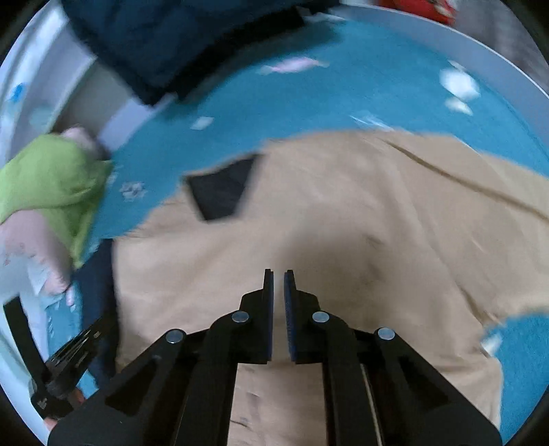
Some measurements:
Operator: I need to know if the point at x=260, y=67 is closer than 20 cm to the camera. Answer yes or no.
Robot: No.
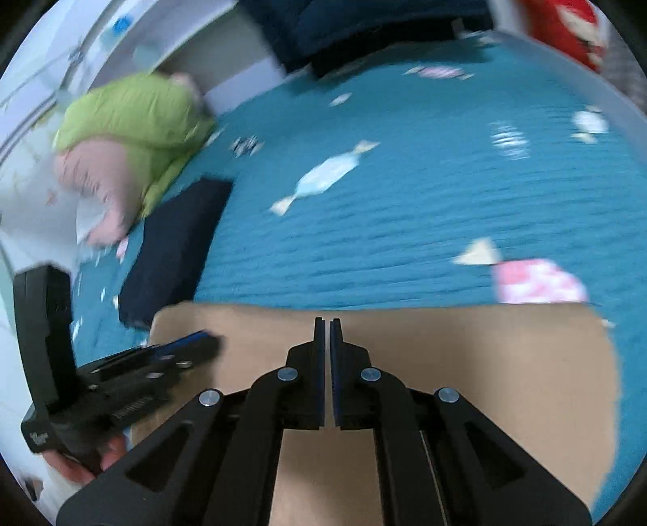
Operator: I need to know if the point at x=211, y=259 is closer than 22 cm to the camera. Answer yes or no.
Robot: No.
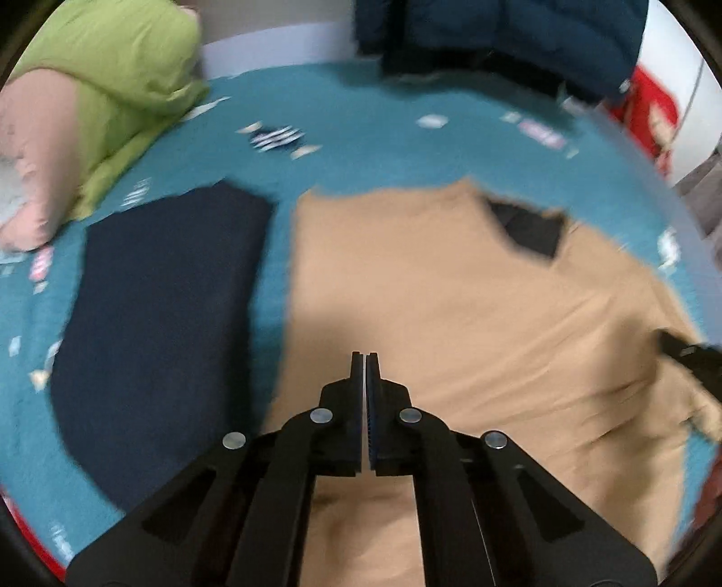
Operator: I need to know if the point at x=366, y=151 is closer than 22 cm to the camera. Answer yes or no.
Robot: No.
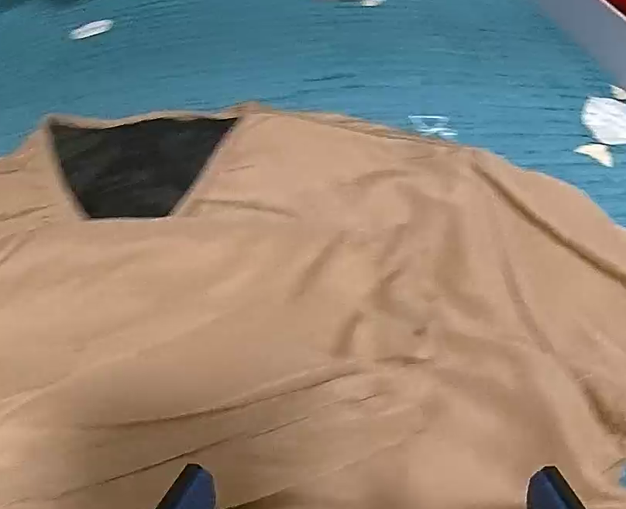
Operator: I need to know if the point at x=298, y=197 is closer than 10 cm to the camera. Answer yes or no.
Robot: No.
